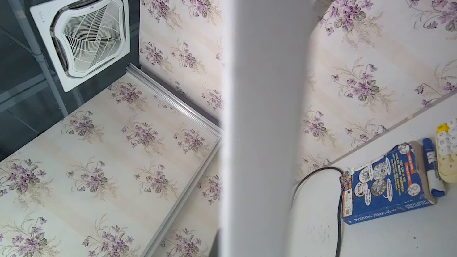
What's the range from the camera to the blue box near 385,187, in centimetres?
44.9 cm.
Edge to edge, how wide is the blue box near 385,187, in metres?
Somewhere near 0.119 m.
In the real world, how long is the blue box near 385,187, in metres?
My estimate is 0.189 m.
